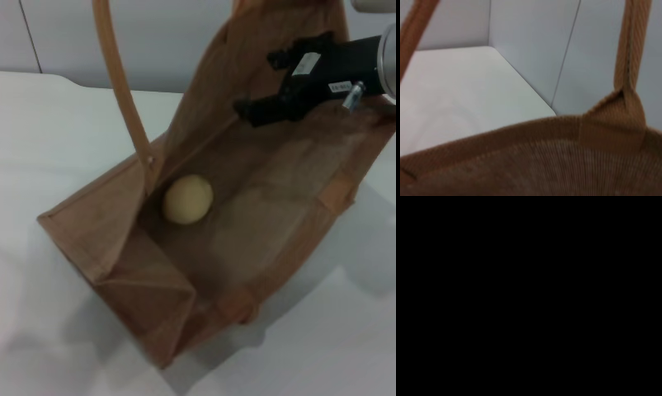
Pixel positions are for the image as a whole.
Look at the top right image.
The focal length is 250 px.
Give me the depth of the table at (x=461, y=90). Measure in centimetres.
About 60.1 cm.
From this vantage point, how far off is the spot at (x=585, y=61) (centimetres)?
It's 48.6 cm away.
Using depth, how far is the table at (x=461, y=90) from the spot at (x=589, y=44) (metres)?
Roughly 0.319 m.
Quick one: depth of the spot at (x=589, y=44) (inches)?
Roughly 18.4 in from the viewpoint.
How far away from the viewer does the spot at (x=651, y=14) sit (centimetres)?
Looks like 35.6 cm.
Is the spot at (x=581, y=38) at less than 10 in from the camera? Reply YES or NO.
NO
